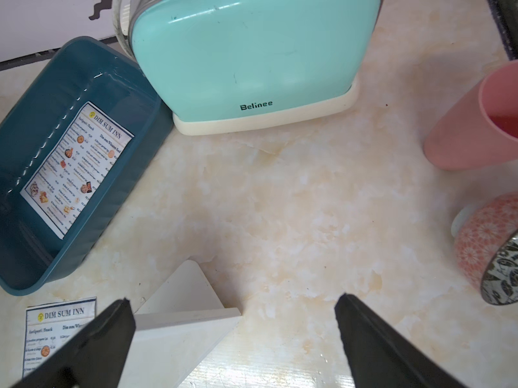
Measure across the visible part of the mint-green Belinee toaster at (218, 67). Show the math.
Actual size ≈ 24.6 cm
Opposite edges: (140, 67), (358, 67)
Size in pixels = 358 - 140 = 218 px
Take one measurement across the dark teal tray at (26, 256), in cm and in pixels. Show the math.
Actual size ≈ 24.8 cm
Opposite edges: (0, 124), (116, 211)
Size in pixels = √((116 - 0)² + (211 - 124)²) = 145 px
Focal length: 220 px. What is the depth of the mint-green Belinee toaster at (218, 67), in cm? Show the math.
Distance from the camera = focal length × actual size / size in pixels = 220 × 24.6 / 218 = 24.8 cm
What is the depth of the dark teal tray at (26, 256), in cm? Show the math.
Distance from the camera = focal length × actual size / size in pixels = 220 × 24.8 / 145 = 37.6 cm
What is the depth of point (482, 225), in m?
0.203
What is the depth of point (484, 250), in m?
0.197
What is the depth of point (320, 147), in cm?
32.5
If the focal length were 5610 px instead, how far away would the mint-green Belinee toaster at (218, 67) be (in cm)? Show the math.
Distance from the camera = focal length × actual size / size in pixels = 5610 × 24.6 / 218 = 633.1 cm
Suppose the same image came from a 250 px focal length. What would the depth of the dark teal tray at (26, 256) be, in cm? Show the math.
Distance from the camera = focal length × actual size / size in pixels = 250 × 24.8 / 145 = 42.8 cm
